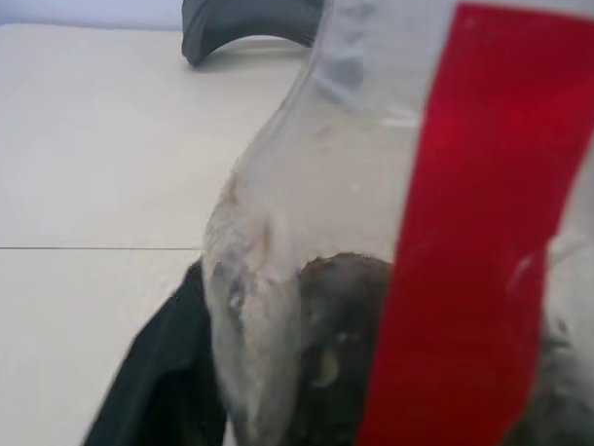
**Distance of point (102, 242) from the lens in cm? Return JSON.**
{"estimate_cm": 21.3}

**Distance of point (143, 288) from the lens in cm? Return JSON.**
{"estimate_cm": 19.0}

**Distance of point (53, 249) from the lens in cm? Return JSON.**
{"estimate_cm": 20.8}

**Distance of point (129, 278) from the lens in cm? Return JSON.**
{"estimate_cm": 19.5}

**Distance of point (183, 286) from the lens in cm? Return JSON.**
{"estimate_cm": 7.4}

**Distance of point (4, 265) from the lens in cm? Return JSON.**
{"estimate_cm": 19.8}

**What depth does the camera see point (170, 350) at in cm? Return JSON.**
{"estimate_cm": 6.3}

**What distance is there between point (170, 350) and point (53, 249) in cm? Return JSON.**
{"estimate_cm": 18.3}

